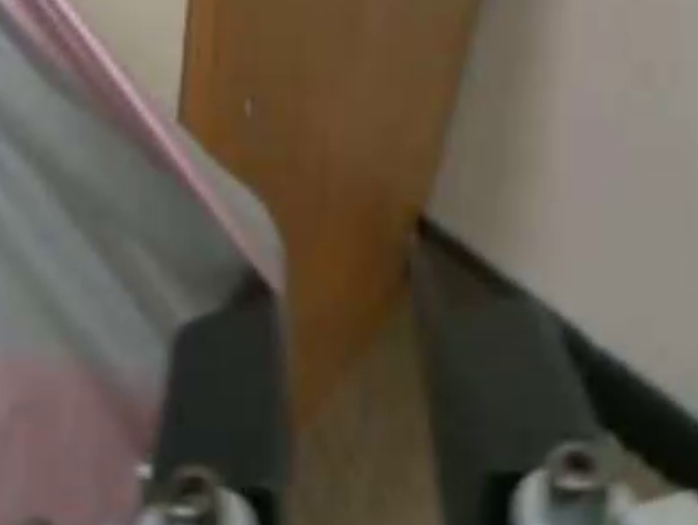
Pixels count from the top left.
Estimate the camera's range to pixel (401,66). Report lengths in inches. about 22.4 inches
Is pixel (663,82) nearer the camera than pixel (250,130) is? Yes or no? no
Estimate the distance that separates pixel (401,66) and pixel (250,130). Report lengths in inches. about 7.3 inches
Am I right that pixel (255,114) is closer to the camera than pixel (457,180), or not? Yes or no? yes
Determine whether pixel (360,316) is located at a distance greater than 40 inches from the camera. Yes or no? no
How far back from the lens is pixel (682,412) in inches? about 27.9 inches
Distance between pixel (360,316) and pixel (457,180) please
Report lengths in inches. about 4.9 inches
